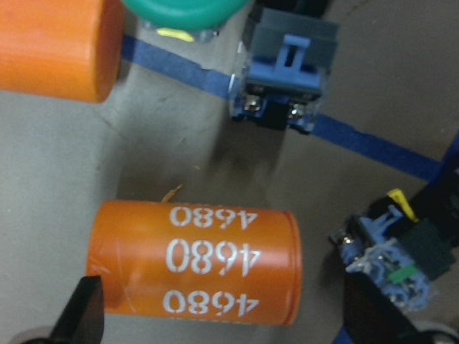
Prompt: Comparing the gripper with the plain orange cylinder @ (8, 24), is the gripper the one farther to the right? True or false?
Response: True.

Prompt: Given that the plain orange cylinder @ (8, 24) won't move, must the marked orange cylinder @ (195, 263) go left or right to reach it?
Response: Left.

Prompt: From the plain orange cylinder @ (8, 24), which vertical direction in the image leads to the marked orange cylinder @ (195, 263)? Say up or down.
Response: Down.

